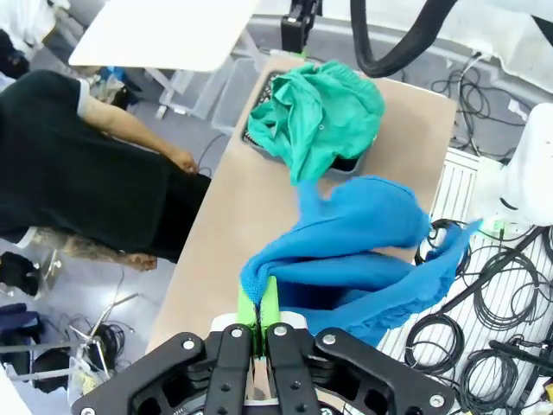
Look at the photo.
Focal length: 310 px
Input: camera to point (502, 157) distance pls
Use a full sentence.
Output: In camera coordinates, point (502, 157) has a depth of 141.7 centimeters.
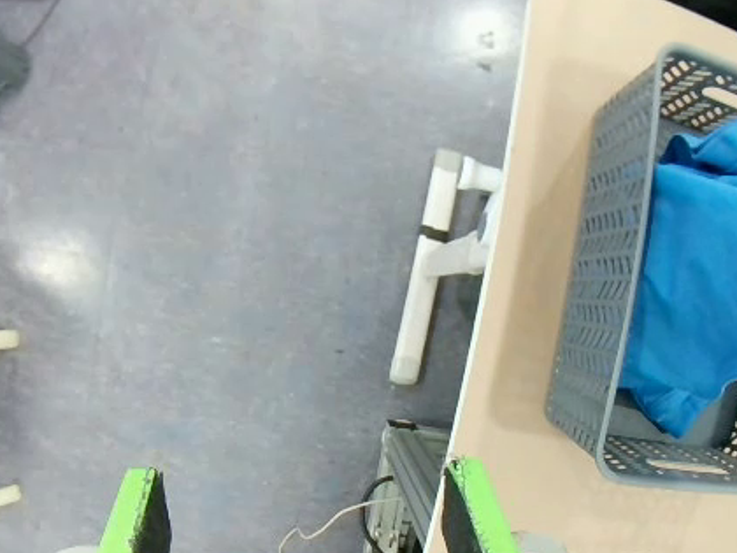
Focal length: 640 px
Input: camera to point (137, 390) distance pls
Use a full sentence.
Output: In camera coordinates, point (137, 390) has a depth of 130.5 centimeters.
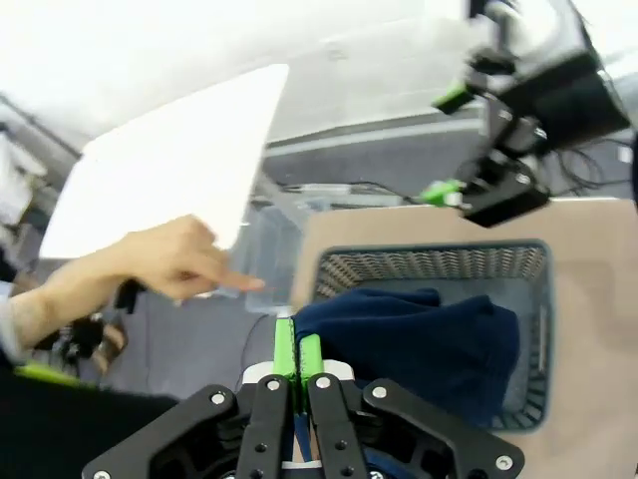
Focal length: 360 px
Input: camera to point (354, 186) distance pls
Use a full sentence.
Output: In camera coordinates, point (354, 186) has a depth of 178.4 centimeters.
